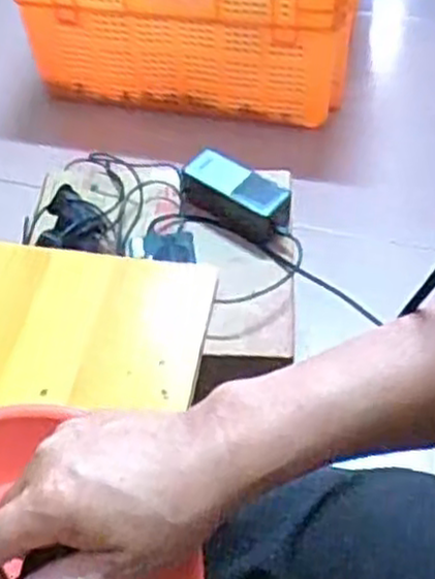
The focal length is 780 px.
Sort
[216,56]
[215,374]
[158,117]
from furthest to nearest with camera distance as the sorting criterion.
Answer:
1. [158,117]
2. [216,56]
3. [215,374]

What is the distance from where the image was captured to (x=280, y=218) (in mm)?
910

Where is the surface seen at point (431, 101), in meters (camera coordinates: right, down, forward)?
(0.418, -0.368, 1.505)

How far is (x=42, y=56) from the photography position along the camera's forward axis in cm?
132.8

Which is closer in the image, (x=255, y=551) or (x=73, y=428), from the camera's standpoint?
(x=73, y=428)

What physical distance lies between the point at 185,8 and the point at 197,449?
969 millimetres

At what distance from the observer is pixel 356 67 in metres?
1.281

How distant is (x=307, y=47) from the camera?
1.178 m

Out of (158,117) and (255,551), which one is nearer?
(255,551)

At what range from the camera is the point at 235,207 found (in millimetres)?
887

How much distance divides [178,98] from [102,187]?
16.40 inches

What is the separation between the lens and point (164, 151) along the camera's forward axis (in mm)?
1419

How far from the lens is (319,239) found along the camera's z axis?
47.01 inches

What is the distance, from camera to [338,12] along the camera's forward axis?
111.2 cm

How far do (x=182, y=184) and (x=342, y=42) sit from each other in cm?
43.3

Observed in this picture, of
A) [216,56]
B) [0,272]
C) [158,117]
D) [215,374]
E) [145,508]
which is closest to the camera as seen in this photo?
[145,508]

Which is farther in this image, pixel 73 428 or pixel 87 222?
pixel 87 222

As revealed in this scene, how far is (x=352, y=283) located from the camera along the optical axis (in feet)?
4.073

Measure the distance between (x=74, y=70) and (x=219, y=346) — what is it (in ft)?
2.393

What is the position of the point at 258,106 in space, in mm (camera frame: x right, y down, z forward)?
(71, -314, 1313)

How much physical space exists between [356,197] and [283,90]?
8.53 inches

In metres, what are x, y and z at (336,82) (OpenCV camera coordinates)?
(0.197, -0.345, 1.270)

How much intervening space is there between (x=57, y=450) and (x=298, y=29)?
3.051 ft
